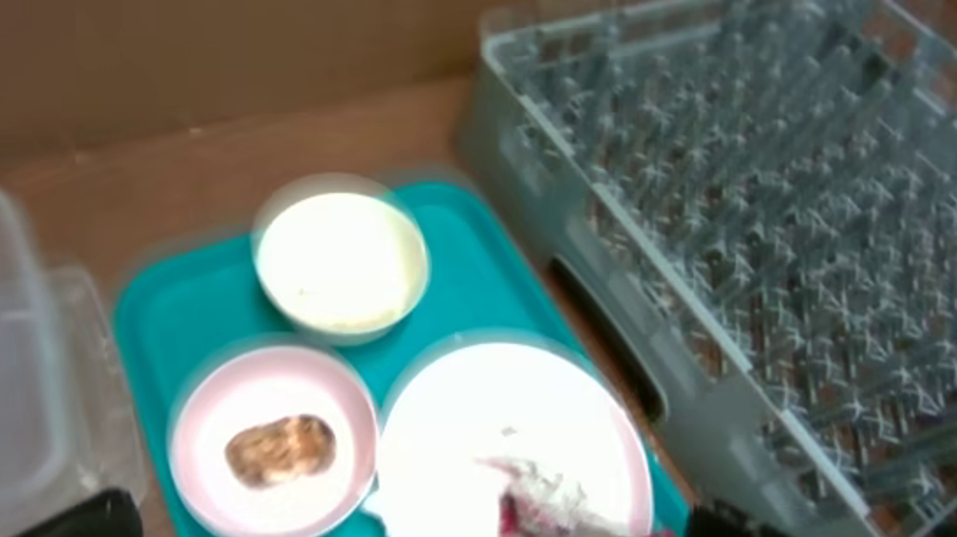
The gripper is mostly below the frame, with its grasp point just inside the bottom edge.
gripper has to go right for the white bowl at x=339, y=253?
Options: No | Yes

No

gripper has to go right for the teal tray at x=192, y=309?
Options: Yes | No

No

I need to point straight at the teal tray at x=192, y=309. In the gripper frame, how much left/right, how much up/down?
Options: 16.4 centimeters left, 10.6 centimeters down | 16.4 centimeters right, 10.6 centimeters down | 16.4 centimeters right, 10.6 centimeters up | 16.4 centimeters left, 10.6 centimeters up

16.4 centimeters left, 10.6 centimeters down

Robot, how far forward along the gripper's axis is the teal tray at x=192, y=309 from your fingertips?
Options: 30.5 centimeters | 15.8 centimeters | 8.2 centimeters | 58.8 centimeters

30.5 centimeters

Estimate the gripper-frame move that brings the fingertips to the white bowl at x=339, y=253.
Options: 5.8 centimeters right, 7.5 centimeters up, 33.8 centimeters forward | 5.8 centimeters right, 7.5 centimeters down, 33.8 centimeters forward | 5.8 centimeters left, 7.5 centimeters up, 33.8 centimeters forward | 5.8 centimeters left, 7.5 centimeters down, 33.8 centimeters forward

5.8 centimeters left, 7.5 centimeters down, 33.8 centimeters forward

